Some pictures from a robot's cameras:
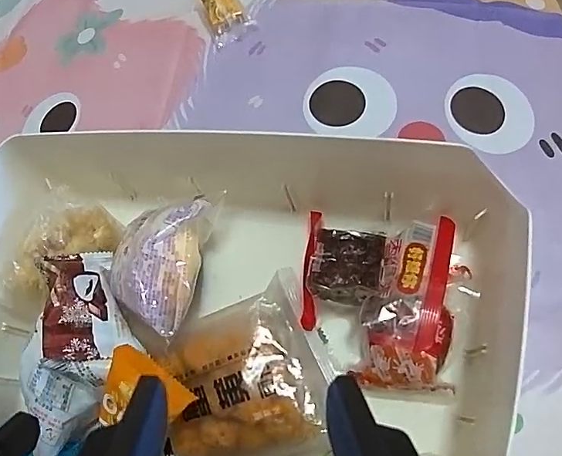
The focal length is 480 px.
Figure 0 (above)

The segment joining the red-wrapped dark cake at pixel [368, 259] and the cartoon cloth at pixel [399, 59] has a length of 167 millimetres.
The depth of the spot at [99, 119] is 368 millimetres.
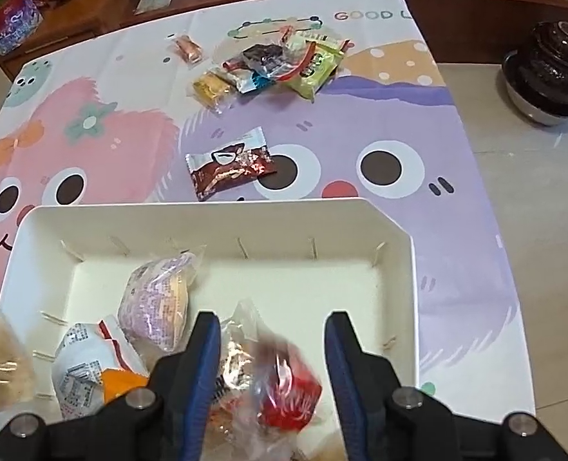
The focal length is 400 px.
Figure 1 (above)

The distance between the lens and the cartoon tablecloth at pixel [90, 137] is 438 millimetres.
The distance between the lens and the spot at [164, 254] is 340 millimetres.
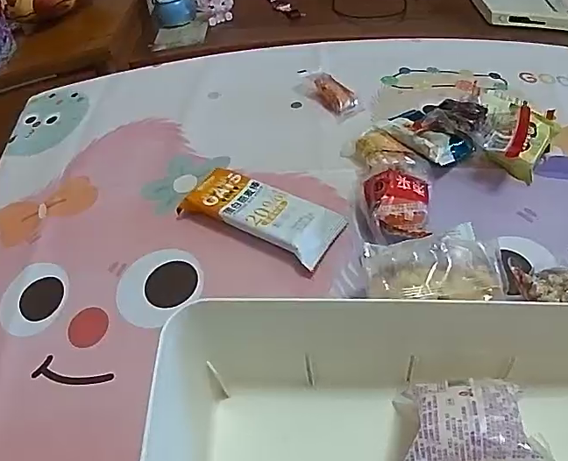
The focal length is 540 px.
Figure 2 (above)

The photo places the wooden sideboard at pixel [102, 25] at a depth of 1133 millimetres.
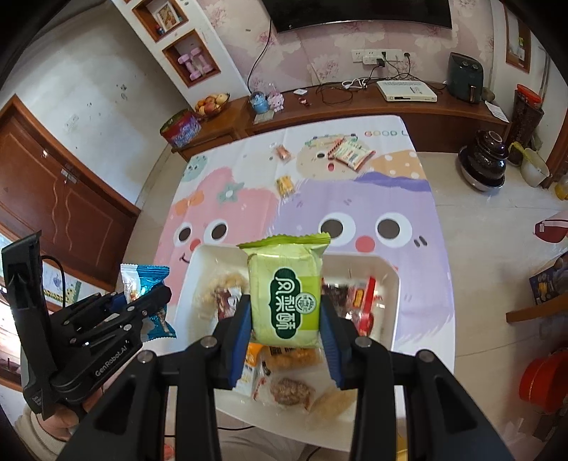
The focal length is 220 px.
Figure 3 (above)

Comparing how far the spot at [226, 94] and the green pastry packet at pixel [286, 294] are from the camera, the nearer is the green pastry packet at pixel [286, 294].
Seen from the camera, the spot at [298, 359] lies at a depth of 261 millimetres.
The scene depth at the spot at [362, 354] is 71 millimetres.
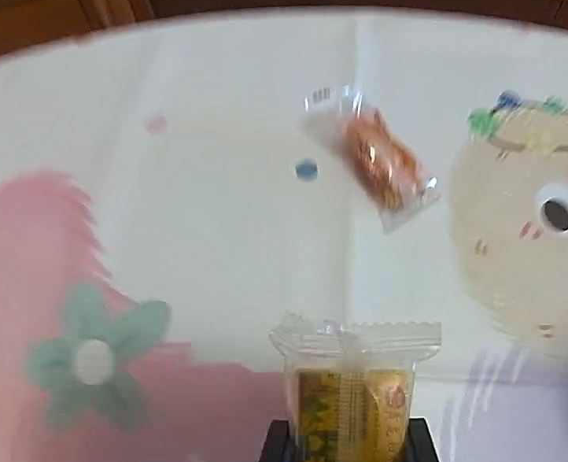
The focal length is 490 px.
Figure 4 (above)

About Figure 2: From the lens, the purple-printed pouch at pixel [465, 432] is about 233 millimetres away.
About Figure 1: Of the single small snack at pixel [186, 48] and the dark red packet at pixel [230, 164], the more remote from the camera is the single small snack.
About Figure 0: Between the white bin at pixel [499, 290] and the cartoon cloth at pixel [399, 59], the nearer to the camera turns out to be the white bin.
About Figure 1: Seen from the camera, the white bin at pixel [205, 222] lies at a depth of 295 millimetres.
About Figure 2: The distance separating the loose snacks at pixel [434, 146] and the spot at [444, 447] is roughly 261 millimetres.
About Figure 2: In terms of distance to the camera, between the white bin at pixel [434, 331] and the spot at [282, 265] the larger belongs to the spot at [282, 265].
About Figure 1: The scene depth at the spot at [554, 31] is 920 millimetres.
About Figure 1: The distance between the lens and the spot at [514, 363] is 268 millimetres.
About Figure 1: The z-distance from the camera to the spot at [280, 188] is 369 millimetres.
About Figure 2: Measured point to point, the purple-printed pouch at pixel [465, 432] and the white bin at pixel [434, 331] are 58 millimetres apart.
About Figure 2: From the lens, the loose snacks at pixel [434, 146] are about 422 millimetres away.
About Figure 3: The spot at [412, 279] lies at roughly 289 millimetres from the camera.
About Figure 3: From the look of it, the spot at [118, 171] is 1634 millimetres from the camera.
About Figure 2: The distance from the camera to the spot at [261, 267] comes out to 386 millimetres.
